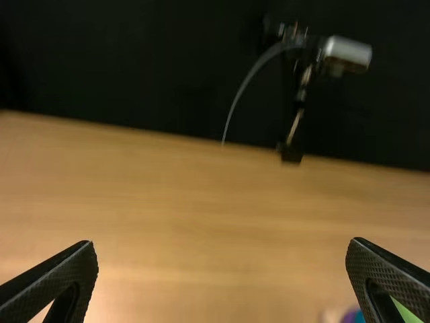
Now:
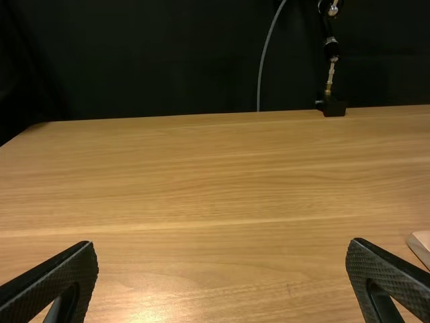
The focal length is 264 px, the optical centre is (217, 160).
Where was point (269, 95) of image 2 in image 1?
[237, 128]
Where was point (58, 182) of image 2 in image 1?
[3, 199]
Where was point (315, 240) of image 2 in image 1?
[245, 307]
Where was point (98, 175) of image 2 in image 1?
[50, 197]
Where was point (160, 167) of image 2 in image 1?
[117, 198]
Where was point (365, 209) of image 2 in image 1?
[294, 279]
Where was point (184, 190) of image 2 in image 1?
[136, 232]
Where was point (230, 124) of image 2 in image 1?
[194, 157]
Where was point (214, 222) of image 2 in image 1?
[159, 275]
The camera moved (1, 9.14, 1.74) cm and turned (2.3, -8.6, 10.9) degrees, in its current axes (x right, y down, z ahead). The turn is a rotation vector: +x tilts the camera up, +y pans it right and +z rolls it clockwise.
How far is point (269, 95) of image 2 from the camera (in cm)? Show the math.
Match in image 1: (237, 128)
Lens distortion: small
Without the rotation = (237, 128) rotated by (-2.3, 8.6, -10.9) degrees = (272, 131)
Shift in y = 131 - 95 = 36 px
Pixels from centre = 131 - 160 = -29 px
Depth = (focal length × move down - pixels from centre × move ahead) / shift = (264 × 9.14 - (-29) × 1.74) / 36 = (2412.96 - (-50.46)) / 36 = 2463.42 / 36 = 68.4 cm
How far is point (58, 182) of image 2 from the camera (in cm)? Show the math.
Match in image 1: (3, 199)
Lens distortion: small
Without the rotation = (3, 199) rotated by (-2.3, 8.6, -10.9) degrees = (71, 238)
Shift in y = 238 - 182 = 56 px
Pixels from centre = 238 - 160 = 78 px
Depth = (focal length × move down - pixels from centre × move ahead) / shift = (264 × 9.14 - 78 × 1.74) / 56 = (2412.96 - 135.72) / 56 = 2277.24 / 56 = 40.7 cm
